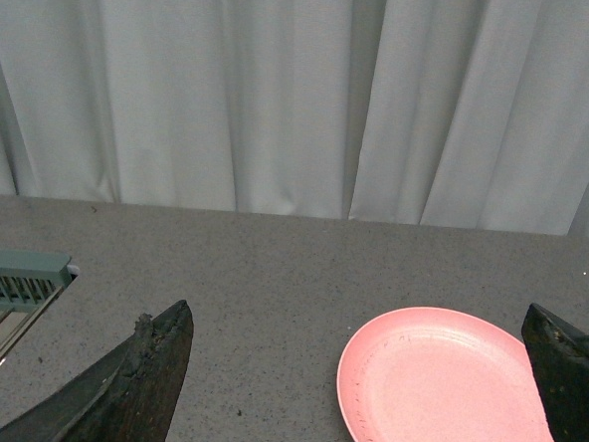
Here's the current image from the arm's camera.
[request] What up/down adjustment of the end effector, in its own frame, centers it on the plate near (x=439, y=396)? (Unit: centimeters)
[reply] Go 26.6 centimeters down.
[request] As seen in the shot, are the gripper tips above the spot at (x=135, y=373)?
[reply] Yes.
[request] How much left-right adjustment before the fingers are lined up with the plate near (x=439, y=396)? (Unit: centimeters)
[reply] From here, 11.3 centimeters to the right.
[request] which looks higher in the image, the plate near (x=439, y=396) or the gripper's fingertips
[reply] In the image, the gripper's fingertips appear higher than the plate near (x=439, y=396).
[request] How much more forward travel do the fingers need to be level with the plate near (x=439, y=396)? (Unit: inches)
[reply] 7.4 inches ahead.
